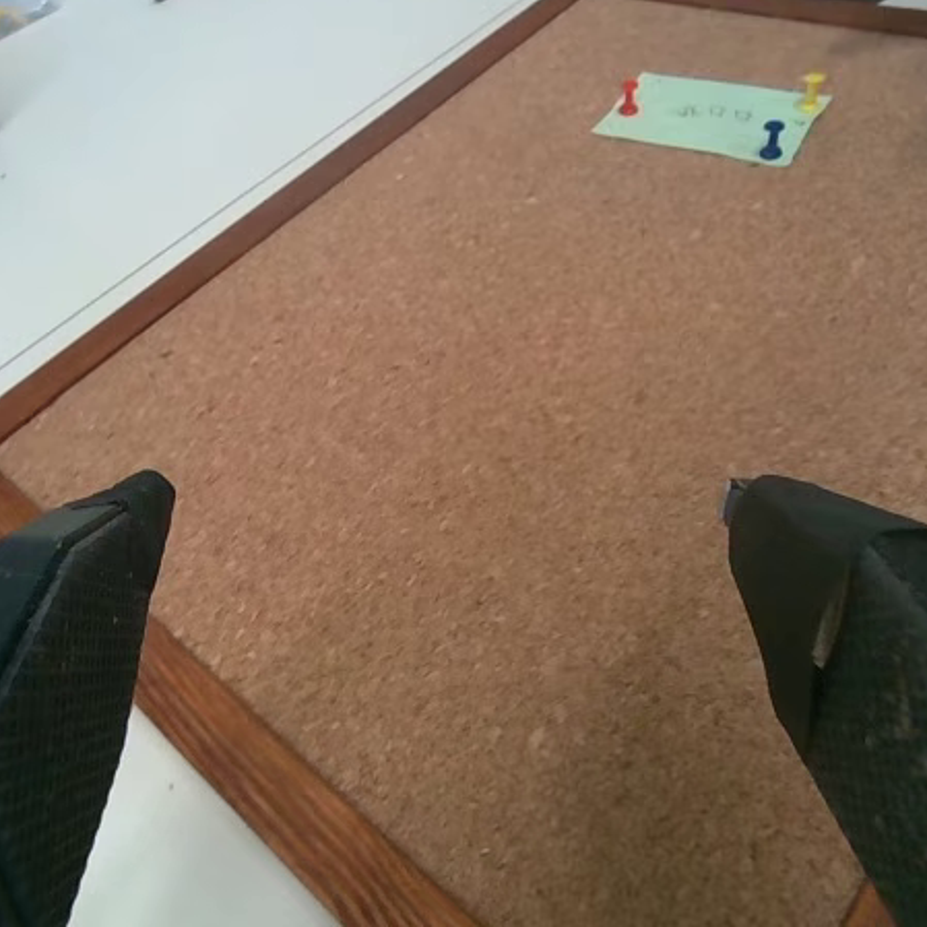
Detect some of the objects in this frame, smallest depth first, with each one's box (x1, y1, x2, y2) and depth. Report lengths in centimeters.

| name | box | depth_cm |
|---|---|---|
| yellow push pin | [797, 72, 826, 114] | 30.3 |
| green paper note | [593, 72, 830, 167] | 31.6 |

